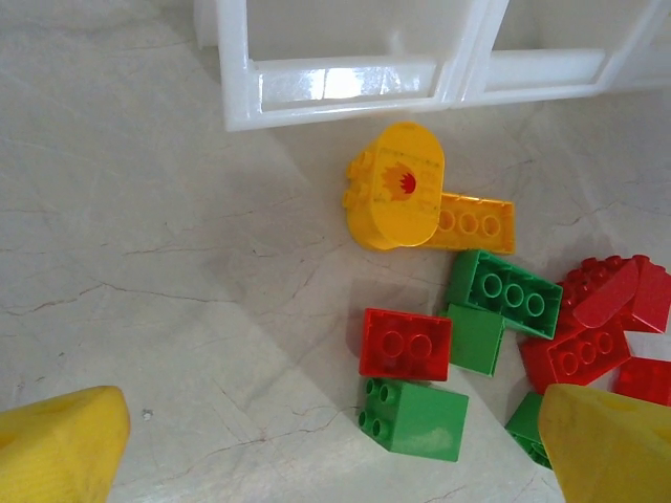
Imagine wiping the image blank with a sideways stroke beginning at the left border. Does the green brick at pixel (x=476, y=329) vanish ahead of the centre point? no
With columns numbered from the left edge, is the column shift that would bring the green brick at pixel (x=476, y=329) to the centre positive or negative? negative
